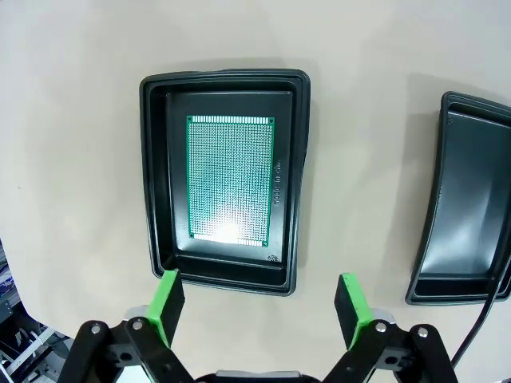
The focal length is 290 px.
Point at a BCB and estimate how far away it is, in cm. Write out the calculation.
Location: (232, 177)
Endpoints: (227, 242), (230, 116)
Size in the image = sqrt((230 - 227)**2 + (242 - 116)**2) = 126 px
Real size ~ 11.9 cm
Depth = focal length * real size / size in the image = 290 * 11.9 / 126 = 27.4 cm
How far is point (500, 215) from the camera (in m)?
0.21
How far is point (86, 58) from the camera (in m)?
0.25
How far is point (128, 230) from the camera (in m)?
0.29
